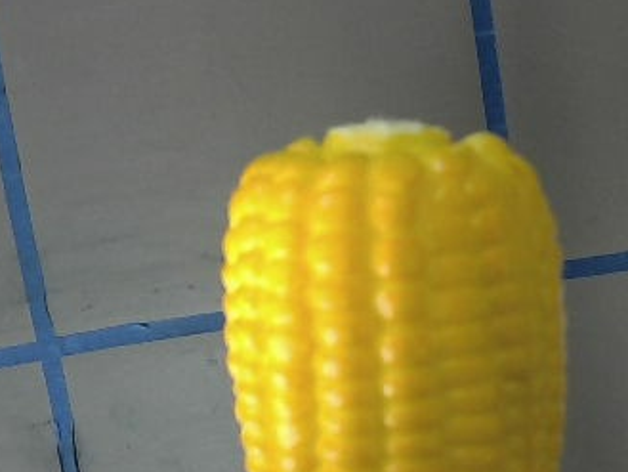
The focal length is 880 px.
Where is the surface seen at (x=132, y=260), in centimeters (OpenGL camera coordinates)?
(-9.1, -1.2, -44.6)

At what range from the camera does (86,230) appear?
1.458 feet

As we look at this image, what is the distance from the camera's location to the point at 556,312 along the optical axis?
0.128m

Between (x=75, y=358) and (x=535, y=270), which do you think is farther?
(x=75, y=358)

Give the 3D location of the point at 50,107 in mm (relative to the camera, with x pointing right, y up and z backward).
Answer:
(-130, 63, -437)

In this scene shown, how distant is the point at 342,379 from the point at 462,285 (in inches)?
0.79

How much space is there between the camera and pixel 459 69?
1.407ft

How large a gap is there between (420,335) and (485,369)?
0.034 feet

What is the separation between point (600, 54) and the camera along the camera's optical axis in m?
0.426

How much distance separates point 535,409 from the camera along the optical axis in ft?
0.405

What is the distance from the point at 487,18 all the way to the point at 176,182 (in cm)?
17.2

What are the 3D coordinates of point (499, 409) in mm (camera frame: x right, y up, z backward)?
(25, -23, -119)

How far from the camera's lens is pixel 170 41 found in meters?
0.431

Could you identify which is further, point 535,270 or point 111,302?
point 111,302

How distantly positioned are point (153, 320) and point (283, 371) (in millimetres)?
339

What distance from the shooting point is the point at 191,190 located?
1.444 feet

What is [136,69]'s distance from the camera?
0.434 metres

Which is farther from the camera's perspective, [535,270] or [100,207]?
[100,207]

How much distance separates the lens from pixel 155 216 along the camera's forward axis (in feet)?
1.451

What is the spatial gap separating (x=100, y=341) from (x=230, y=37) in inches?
6.53

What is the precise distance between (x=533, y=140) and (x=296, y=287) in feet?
1.109
